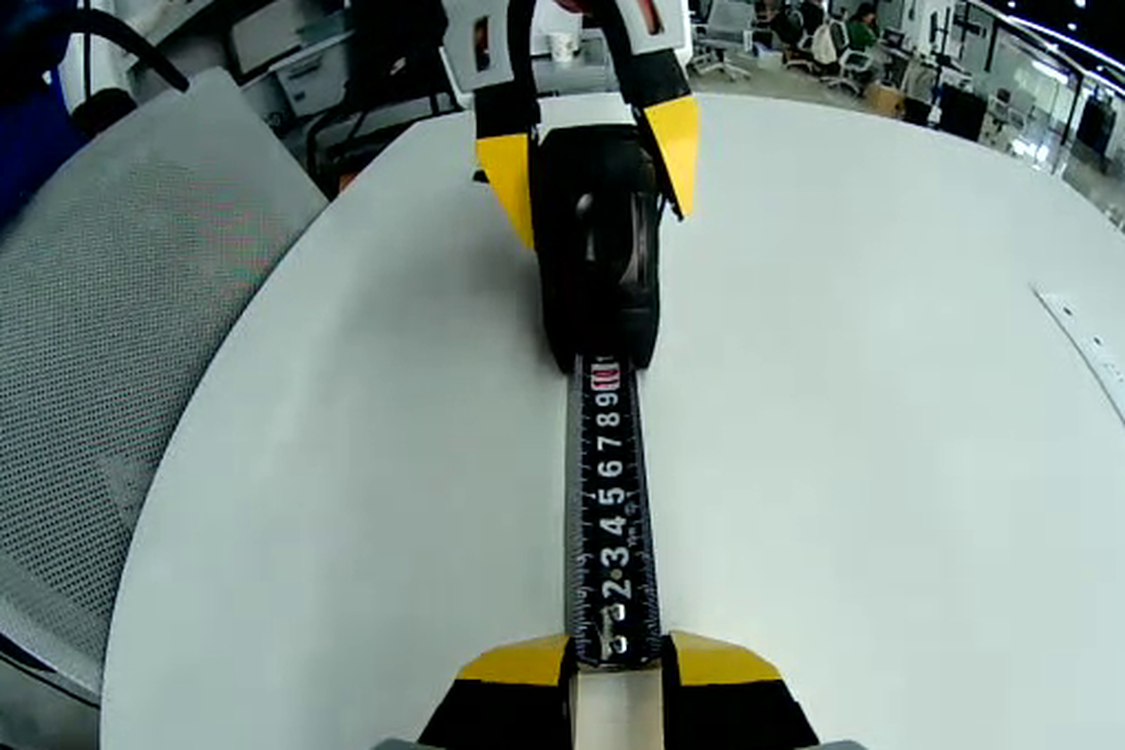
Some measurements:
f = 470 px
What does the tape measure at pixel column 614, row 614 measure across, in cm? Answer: Around 2.4 centimetres across.
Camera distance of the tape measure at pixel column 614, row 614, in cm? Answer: Somewhere near 11.4 centimetres.
